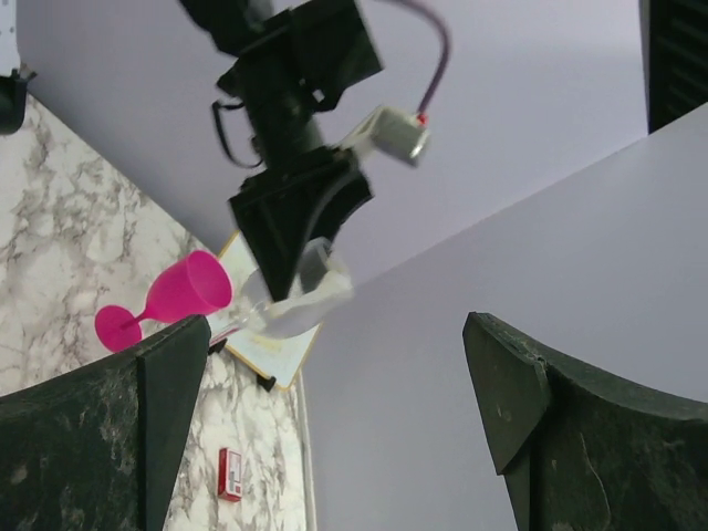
Q: What's the distance from my viewpoint to the spot at pixel column 227, row 458?
[A] 1193 millimeters
[B] 656 millimeters
[C] 2170 millimeters
A: B
Q: i need the depth for the spot at pixel column 678, row 181
[A] 384 millimeters
[B] 843 millimeters
A: B
Q: Give me the depth of the spot at pixel column 634, row 146.
[A] 498 millimeters
[B] 263 millimeters
[C] 944 millimeters
A: C
Q: please estimate depth for the spot at pixel column 23, row 128
[A] 608 millimeters
[B] 1248 millimeters
[C] 296 millimeters
[D] 144 millimeters
A: A
Q: closer to camera: the spot at pixel column 405, row 209 or the spot at pixel column 654, row 232?
[A] the spot at pixel column 654, row 232
[B] the spot at pixel column 405, row 209
A: A
Q: Please give distance of the spot at pixel column 23, row 128 from the spot at pixel column 634, row 146.
[A] 1133 millimeters
[B] 568 millimeters
[C] 4502 millimeters
[D] 2258 millimeters
A: A
